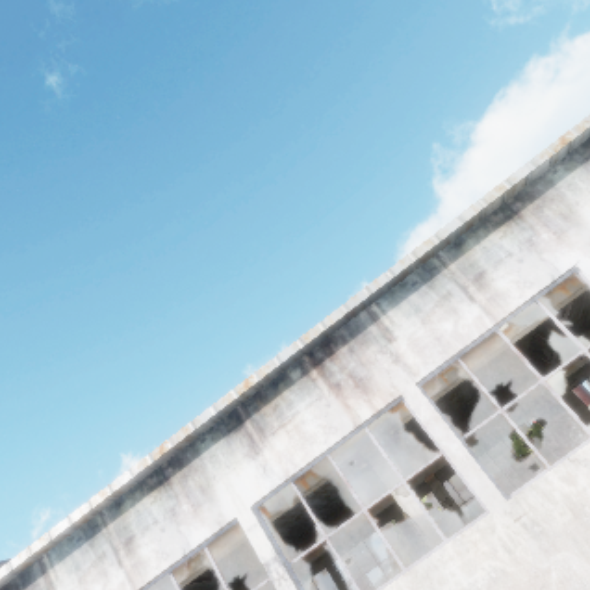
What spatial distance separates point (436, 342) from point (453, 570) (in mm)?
4148

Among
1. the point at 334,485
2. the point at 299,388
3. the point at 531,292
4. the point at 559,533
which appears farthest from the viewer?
the point at 334,485

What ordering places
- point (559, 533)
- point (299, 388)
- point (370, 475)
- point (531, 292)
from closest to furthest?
point (559, 533) → point (531, 292) → point (299, 388) → point (370, 475)

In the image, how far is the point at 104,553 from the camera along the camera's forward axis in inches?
482

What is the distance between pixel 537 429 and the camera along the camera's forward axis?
103 feet

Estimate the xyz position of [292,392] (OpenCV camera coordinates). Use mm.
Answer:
(-61, 2078, 12141)

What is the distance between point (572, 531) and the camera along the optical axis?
969 cm

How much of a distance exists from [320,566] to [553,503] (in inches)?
819

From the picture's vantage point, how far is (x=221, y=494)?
11.9 meters

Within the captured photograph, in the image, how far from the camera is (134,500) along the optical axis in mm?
12447

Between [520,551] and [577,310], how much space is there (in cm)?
1724

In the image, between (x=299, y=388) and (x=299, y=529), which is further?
(x=299, y=529)

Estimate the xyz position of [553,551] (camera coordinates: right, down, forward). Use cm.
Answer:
(433, 435, 966)

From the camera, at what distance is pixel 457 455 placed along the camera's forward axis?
10.7 m

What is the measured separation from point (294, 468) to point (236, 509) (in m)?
1.45

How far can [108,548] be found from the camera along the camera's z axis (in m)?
12.3

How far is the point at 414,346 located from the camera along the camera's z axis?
1166 centimetres

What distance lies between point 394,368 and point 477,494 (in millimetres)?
2780

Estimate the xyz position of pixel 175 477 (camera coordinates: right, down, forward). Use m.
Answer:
(-2.54, 3.94, 12.33)

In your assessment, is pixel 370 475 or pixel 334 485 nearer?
pixel 334 485

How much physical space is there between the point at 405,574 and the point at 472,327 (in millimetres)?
4718

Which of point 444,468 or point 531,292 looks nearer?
point 531,292

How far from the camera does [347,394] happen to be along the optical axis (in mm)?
11751
